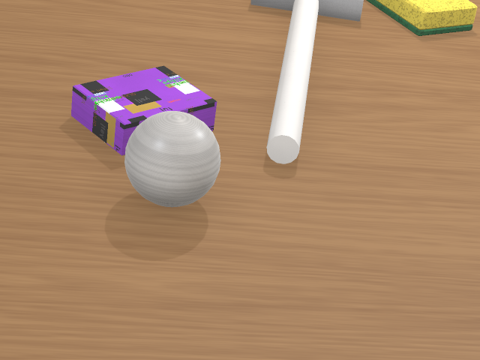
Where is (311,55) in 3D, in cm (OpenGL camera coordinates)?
(6.4, 11.1, -103.6)

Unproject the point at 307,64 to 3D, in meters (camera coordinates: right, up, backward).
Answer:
(0.058, 0.099, -1.004)

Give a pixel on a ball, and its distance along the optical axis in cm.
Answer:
(172, 159), 77.6 cm

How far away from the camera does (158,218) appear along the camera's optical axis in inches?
31.61

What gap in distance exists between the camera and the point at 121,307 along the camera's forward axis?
0.711m

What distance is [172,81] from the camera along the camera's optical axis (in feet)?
3.049

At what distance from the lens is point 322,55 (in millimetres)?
1079

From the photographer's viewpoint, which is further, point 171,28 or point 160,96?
point 171,28

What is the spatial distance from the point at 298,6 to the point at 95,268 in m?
0.459

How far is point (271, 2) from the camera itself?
115.3cm

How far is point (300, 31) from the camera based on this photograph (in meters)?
1.056

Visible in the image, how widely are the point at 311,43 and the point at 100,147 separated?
0.855 ft

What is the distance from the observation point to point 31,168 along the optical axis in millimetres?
840

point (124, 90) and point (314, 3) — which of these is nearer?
point (124, 90)

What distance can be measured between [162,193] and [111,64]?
25.4cm

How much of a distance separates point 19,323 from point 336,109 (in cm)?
39.4

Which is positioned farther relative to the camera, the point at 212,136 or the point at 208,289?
the point at 212,136

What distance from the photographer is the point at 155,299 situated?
0.722m
